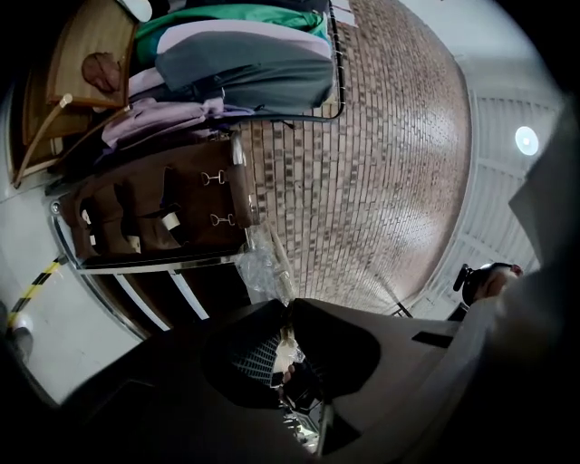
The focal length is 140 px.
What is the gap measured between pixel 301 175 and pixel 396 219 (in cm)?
114.9

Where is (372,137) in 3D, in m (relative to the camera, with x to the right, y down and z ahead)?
(0.624, -0.682, 0.791)

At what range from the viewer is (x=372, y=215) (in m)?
1.090

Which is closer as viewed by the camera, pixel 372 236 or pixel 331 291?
pixel 372 236

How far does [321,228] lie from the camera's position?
1.018m

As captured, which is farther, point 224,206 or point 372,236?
point 372,236

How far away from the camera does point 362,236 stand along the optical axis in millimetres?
1167

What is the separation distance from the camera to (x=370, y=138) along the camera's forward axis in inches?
31.10

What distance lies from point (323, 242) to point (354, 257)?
1.520 ft

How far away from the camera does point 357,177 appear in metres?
0.901

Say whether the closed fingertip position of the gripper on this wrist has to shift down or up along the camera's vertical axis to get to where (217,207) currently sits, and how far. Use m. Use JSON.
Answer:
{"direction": "up", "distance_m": 0.109}

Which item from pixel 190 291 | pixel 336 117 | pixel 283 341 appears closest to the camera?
pixel 283 341

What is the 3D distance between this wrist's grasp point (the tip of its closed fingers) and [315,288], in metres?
1.389

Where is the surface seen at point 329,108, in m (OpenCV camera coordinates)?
(0.257, -0.753, 0.657)

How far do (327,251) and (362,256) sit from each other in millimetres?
471

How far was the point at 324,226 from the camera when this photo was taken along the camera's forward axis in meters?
1.015

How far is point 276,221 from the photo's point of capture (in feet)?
2.969

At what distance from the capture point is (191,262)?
0.329m

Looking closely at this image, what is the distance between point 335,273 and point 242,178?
1301 mm

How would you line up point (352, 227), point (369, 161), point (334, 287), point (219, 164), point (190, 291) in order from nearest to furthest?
point (219, 164) < point (190, 291) < point (369, 161) < point (352, 227) < point (334, 287)

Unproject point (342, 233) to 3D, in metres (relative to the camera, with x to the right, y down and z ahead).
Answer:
(0.452, 0.026, 1.089)

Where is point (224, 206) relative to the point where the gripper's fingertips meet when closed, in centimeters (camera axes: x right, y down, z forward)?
(-15.8, -11.1, 19.5)

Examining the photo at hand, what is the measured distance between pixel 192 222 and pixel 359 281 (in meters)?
1.781

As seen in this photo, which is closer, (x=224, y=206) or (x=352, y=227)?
(x=224, y=206)

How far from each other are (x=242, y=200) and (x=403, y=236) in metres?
1.864

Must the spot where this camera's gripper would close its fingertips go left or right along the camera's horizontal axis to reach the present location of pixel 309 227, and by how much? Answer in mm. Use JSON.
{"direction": "right", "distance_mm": 151}

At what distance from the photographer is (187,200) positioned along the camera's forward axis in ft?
0.942
